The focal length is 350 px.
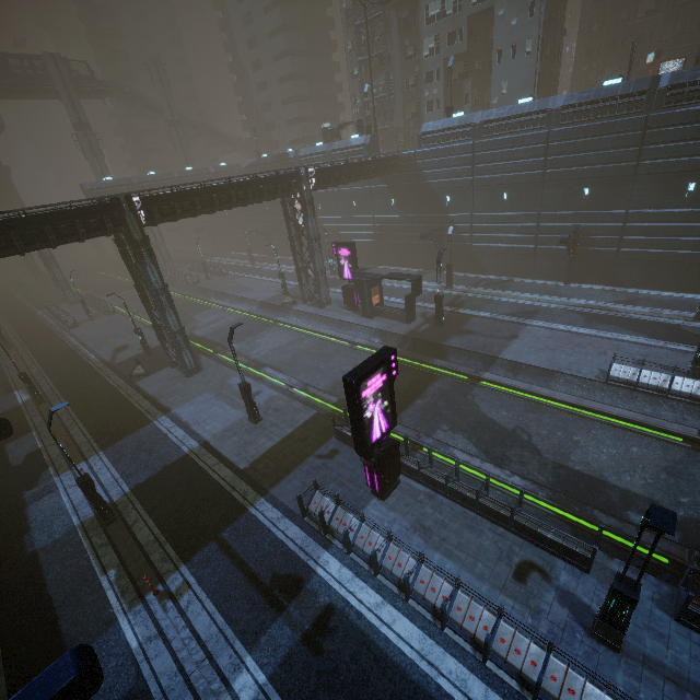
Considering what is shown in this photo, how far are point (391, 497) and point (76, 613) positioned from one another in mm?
11467

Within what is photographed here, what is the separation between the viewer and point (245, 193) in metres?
24.6

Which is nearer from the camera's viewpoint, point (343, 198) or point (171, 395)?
point (171, 395)

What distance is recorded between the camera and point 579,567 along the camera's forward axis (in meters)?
10.8

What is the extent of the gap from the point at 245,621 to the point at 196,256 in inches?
2629

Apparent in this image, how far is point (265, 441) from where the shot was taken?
59.0 ft

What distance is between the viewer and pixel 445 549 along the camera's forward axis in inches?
469

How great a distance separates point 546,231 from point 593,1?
45.8 meters

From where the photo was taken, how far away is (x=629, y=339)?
21578mm

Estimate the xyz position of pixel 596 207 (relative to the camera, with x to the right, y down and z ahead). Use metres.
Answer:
(19.17, -11.09, 27.20)

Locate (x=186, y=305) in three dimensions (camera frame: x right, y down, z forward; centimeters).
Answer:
(-2048, -555, 4384)

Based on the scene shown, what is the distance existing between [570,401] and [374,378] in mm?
12323

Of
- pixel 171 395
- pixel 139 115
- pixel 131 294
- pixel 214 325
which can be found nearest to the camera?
pixel 171 395

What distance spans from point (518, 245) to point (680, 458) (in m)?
22.2

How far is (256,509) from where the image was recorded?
14414mm

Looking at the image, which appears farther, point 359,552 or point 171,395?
point 171,395

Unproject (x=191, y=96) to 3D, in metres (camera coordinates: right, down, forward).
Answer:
(-33.70, -53.99, 74.62)

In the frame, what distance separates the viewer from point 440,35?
4097 centimetres

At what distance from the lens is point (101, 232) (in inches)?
757

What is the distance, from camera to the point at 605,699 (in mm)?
7844

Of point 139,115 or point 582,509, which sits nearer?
point 582,509

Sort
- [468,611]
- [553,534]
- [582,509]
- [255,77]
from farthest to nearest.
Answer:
[255,77], [582,509], [553,534], [468,611]

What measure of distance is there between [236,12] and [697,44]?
66.4 metres
